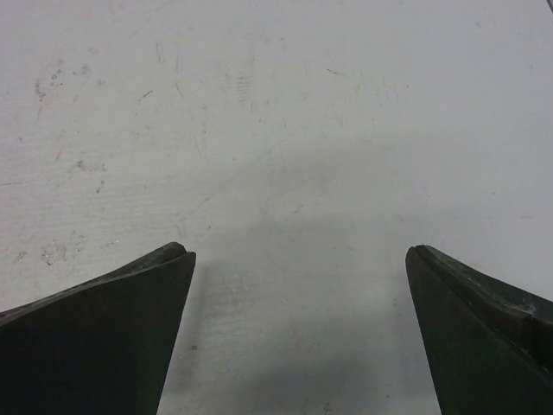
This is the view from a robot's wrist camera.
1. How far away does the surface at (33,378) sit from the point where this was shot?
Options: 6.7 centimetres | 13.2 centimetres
6.7 centimetres
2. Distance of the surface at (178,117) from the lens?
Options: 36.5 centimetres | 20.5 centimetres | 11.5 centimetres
20.5 centimetres
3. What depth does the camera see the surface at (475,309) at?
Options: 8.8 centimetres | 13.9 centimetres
8.8 centimetres
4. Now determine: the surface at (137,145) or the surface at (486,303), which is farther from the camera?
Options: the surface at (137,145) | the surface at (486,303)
the surface at (137,145)
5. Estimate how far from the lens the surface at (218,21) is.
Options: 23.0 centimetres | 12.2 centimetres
23.0 centimetres
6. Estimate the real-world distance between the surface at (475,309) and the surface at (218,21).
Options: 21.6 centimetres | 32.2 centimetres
21.6 centimetres
